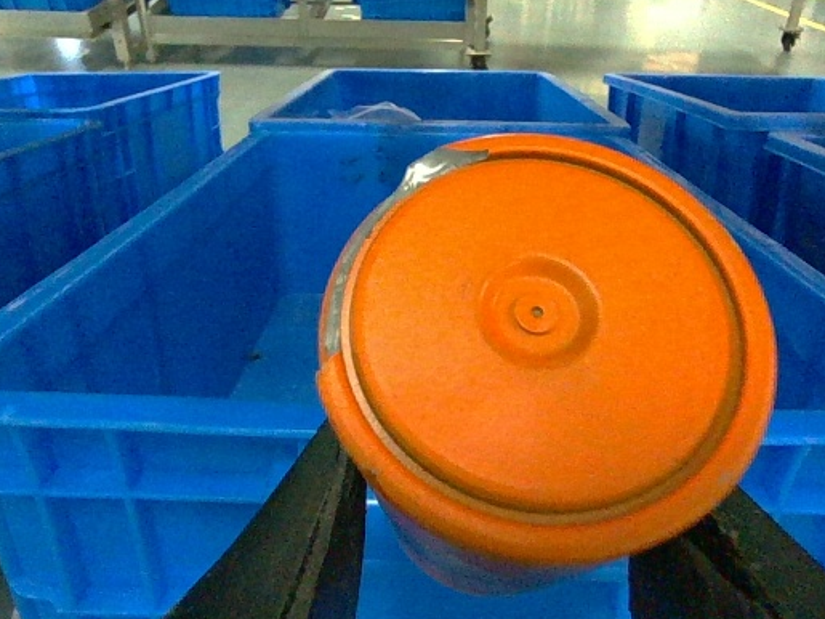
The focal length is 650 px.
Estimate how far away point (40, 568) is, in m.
0.206
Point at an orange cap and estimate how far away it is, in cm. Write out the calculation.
Pixel: (547, 380)
Edges: (344, 252), (751, 455)
Size in the image = √((751 − 344)² + (455 − 252)²) = 455 px
Actual size ≈ 4.5 cm
Depth = focal length × actual size ÷ size in the image = 650 × 4.5 ÷ 455 = 6.4 cm
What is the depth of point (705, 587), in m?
0.065
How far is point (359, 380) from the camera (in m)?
0.063
